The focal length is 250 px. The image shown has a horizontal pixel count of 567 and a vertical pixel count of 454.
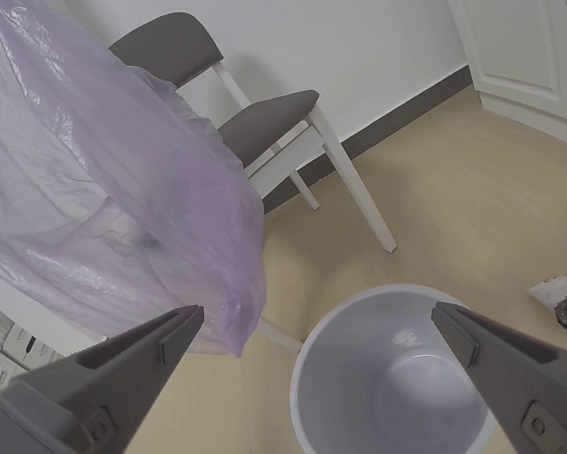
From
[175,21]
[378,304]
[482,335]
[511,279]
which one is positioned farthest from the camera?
[175,21]

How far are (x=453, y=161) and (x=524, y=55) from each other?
371 mm

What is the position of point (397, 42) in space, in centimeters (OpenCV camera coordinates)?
(41.2, -67.5, 69.6)

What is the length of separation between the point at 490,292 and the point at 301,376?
0.388 m

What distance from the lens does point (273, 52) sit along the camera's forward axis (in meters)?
0.718

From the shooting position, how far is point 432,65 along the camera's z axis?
2.449ft

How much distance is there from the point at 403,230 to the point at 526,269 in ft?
1.023

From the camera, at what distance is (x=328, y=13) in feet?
2.095

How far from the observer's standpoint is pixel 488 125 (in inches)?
23.95

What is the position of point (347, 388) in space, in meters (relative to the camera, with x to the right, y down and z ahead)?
(0.092, 0.254, 0.351)

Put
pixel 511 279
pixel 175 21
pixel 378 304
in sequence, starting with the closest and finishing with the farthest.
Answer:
pixel 378 304, pixel 511 279, pixel 175 21

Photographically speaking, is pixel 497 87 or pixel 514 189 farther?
pixel 497 87

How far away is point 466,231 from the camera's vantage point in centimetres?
48.8

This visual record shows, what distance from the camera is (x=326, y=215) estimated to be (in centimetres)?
84.7

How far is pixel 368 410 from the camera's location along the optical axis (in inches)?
14.60

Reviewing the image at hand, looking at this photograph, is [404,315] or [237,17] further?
[237,17]

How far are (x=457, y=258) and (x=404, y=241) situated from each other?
145 mm

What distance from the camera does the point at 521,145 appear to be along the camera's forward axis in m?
0.487

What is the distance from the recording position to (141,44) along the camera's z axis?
1.635ft

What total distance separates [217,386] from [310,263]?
1.455 feet

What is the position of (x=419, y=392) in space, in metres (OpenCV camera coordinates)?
(0.229, 0.306, 0.366)

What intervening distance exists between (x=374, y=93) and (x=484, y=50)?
430 millimetres

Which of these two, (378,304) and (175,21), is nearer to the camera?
(378,304)
